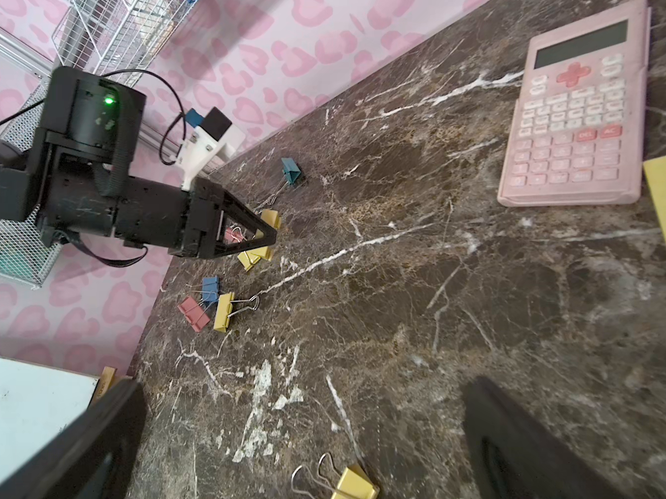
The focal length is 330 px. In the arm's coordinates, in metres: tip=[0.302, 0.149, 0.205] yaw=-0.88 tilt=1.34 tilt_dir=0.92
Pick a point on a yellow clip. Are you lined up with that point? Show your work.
Yellow clip: at (224, 309)
Spot straight below the gripper: (536, 484)
Offset right in the picture ~ -0.326 m
Offset up in the picture ~ 0.222 m
Picture right, in the arm's axes = (cos(yaw), sin(yaw)) = (cos(-0.88), sin(-0.88)) = (0.637, -0.771)
Picture up, in the arm's axes = (-sin(yaw), cos(yaw)) = (0.771, 0.637)
Move = offset right * picture right + offset up * picture up = -0.326 * (0.637, -0.771) + 0.222 * (0.771, 0.637) = (-0.037, 0.393) m
New position = tip + move = (0.302, 0.149) + (-0.037, 0.393) = (0.265, 0.542) m
Length of the move = sqrt((-0.037)**2 + 0.393**2) = 0.395 m
Lined up (within 0.02 m)? 0.395 >= 0.02, so no
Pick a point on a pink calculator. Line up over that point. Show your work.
Pink calculator: at (577, 132)
Spot straight below the gripper: (536, 484)
Offset right in the picture ~ 0.122 m
Offset up in the picture ~ 0.181 m
Picture right, in the arm's axes = (cos(yaw), sin(yaw)) = (cos(-0.88), sin(-0.88)) = (0.637, -0.771)
Picture up, in the arm's axes = (-sin(yaw), cos(yaw)) = (0.771, 0.637)
Move = offset right * picture right + offset up * picture up = 0.122 * (0.637, -0.771) + 0.181 * (0.771, 0.637) = (0.217, 0.021) m
New position = tip + move = (0.302, 0.149) + (0.217, 0.021) = (0.519, 0.170) m
Length of the move = sqrt(0.217**2 + 0.021**2) = 0.218 m
Lined up already (within 0.02 m)? 0.218 >= 0.02, so no
